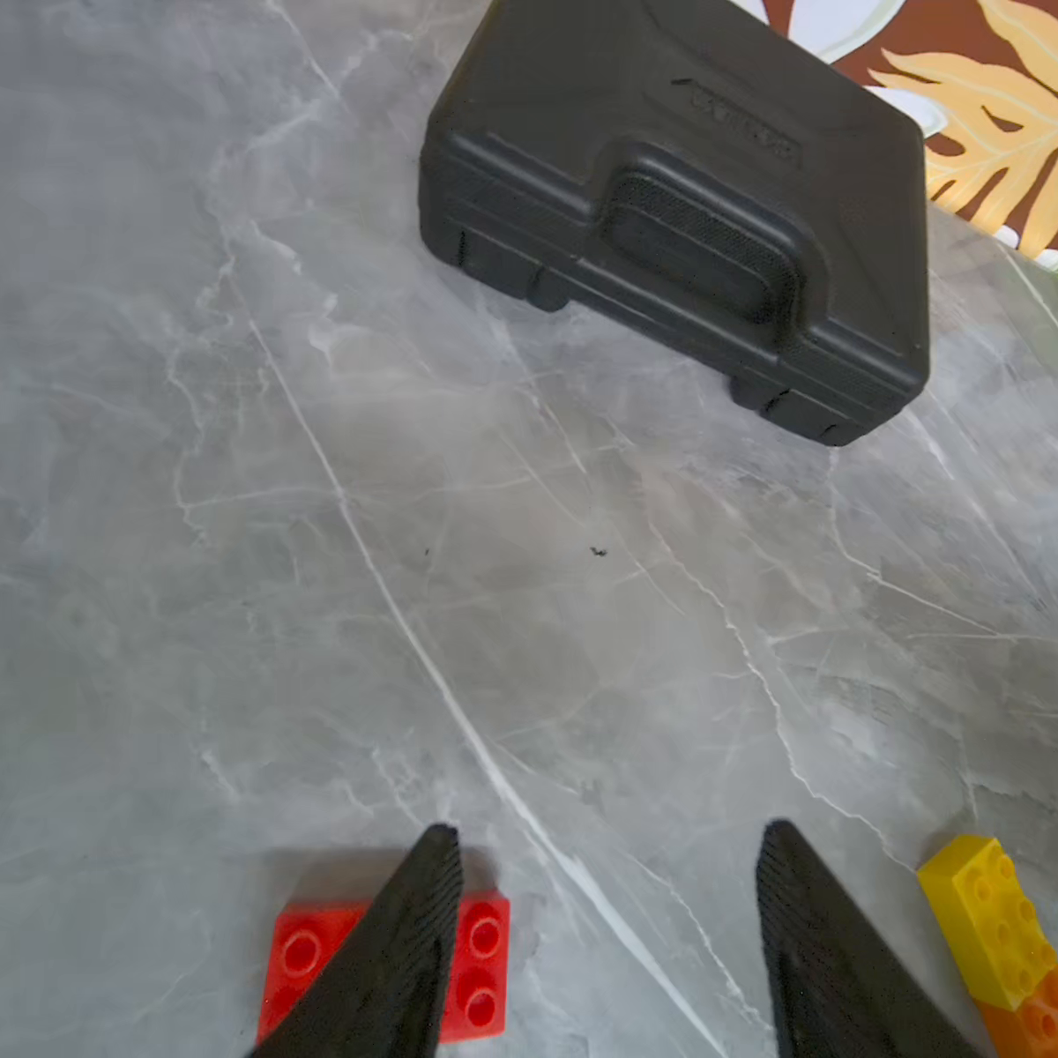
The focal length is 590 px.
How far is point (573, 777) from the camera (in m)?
0.21
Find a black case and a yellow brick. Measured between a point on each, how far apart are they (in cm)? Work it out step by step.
Black case: at (662, 170), depth ≈ 24.7 cm
Yellow brick: at (1003, 953), depth ≈ 23.2 cm
Gap across the image ≈ 32.3 cm
Depth gap = 24.7 - 23.2 = 1.5 cm
Straight-line distance = √(gap across the image² + depth gap²) = √(32.3² + 1.5²) = 32.3 cm
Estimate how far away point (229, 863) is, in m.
0.17
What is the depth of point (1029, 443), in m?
0.38
